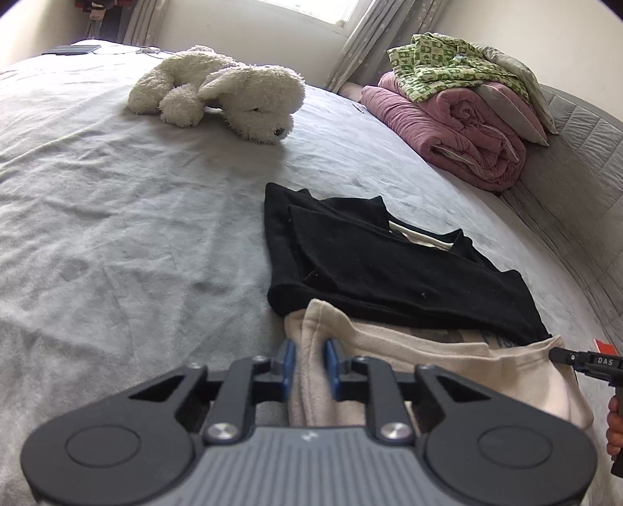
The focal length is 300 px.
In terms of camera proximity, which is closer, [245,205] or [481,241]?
[245,205]

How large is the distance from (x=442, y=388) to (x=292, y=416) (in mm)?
82

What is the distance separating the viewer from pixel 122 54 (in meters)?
0.746

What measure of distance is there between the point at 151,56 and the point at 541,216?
1545 millimetres

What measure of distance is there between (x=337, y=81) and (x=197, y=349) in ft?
7.576

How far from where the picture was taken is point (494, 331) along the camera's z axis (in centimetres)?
25.6

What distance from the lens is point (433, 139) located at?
820 millimetres

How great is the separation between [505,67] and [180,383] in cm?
126.2

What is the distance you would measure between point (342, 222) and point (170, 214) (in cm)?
15.0

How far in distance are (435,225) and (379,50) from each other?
82.61 inches

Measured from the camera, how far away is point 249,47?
182.5 centimetres

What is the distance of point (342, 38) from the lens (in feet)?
6.158

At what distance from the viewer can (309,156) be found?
16.99 inches

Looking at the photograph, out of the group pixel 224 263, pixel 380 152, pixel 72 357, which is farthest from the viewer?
pixel 380 152

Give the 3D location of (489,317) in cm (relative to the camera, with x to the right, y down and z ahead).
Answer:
(18.2, 6.3, 25.7)

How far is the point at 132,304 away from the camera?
0.141 meters

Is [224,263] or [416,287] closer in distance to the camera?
[224,263]

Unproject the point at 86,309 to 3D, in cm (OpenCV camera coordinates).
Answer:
(-12.3, 2.8, 12.4)

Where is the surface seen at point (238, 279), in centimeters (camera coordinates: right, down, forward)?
(-4.8, 1.7, 18.9)

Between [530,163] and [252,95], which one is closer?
[252,95]

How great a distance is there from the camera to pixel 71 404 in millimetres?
85

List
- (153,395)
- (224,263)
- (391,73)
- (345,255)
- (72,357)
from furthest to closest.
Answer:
1. (391,73)
2. (345,255)
3. (224,263)
4. (72,357)
5. (153,395)

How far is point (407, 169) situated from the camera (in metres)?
0.636
